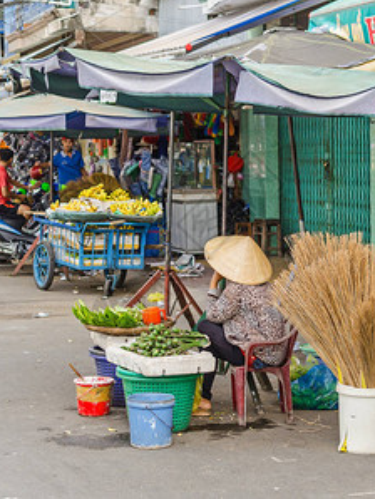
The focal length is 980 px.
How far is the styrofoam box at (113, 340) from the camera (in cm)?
640.6
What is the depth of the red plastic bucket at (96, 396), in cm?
625.4
